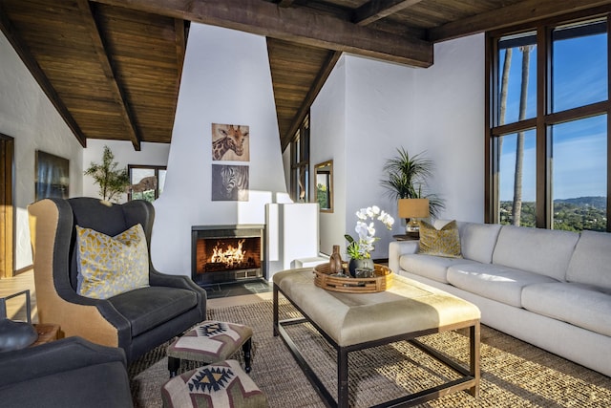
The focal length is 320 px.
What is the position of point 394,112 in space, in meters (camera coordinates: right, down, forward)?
(1.57, -1.61, 5.55)

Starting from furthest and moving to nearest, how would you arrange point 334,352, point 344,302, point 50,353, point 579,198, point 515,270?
point 579,198, point 515,270, point 334,352, point 344,302, point 50,353

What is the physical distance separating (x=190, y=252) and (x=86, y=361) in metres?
2.93

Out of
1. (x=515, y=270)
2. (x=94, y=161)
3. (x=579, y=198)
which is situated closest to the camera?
(x=515, y=270)

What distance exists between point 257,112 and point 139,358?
338 cm

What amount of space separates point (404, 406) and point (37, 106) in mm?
6765

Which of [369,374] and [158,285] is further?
[158,285]

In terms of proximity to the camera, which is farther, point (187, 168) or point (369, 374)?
point (187, 168)

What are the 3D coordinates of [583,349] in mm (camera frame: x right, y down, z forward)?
(1754, 915, 1993)

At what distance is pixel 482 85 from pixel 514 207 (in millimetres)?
1742

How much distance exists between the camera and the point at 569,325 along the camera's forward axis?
6.84 ft

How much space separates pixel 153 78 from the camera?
5.77 metres

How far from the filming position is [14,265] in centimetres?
457

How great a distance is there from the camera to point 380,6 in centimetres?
403

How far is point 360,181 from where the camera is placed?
532cm

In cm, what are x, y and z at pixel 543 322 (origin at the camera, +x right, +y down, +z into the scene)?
(167, 83, 222)

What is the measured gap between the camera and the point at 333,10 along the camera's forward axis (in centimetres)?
451

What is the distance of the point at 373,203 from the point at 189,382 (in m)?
4.45

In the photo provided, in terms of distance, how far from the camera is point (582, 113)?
3.34 meters

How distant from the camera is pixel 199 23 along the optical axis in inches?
164

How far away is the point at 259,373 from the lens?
200 centimetres

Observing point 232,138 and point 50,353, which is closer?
point 50,353

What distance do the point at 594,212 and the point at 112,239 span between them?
4501 mm
